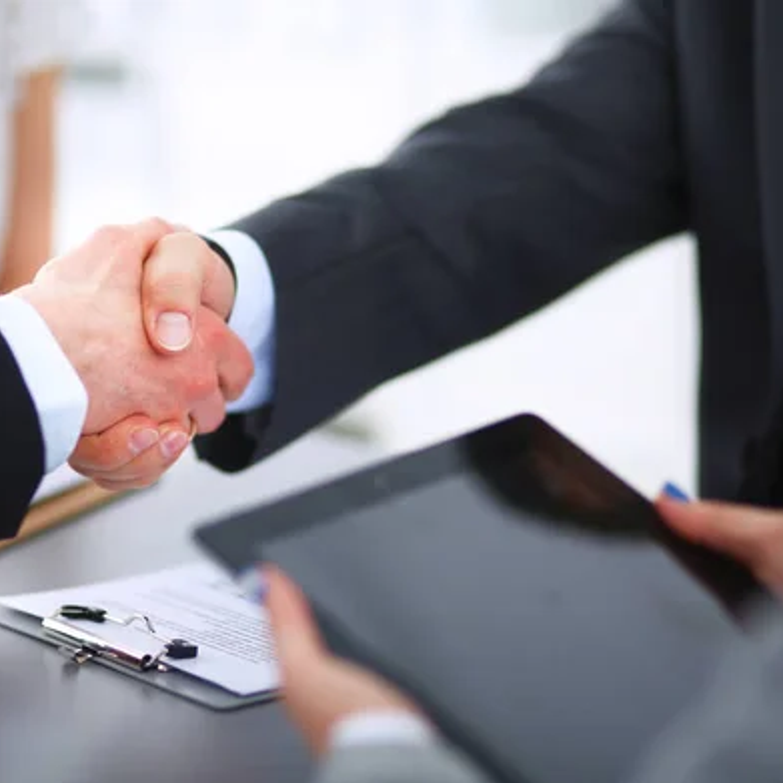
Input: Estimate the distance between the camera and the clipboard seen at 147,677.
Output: That's 1.24 meters.
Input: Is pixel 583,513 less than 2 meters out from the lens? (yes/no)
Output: Yes.
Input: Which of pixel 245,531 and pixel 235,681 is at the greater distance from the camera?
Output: That would be pixel 235,681.
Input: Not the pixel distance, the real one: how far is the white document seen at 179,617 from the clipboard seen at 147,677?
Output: About 0.09 meters, straight-line.
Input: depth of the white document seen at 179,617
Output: It's 1.32 meters away.
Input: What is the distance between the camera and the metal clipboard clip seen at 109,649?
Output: Around 1.26 meters.
